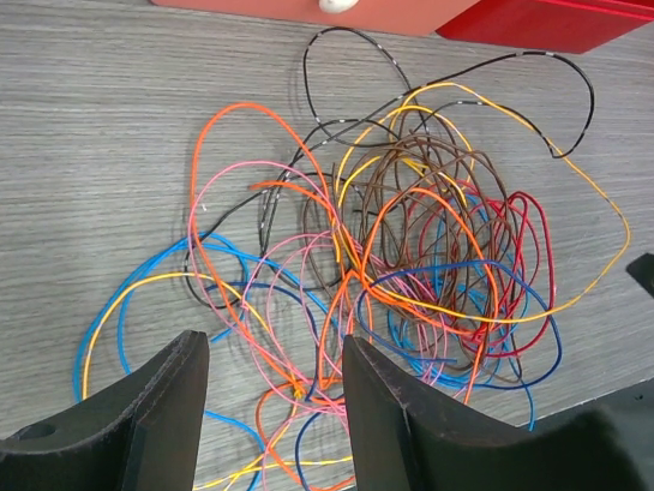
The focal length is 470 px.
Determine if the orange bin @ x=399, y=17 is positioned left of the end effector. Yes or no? no
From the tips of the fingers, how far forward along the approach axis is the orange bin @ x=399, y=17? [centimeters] about 22.2 centimetres
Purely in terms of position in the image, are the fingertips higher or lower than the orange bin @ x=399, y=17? lower
